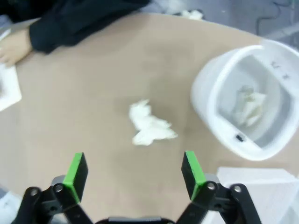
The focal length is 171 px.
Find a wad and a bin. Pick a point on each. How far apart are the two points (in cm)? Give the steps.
Wad: pixel (149, 126), depth ≈ 31.3 cm
Bin: pixel (219, 121), depth ≈ 18.5 cm
Offset across the image ≈ 8.2 cm
Depth offset = 31.3 − 18.5 = 12.8 cm
Total distance = √(offset across the image² + depth offset²) = √(8.2² + 12.8²) = 15.2 cm
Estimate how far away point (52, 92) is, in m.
0.337
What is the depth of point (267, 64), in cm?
17.1
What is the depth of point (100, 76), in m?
0.319
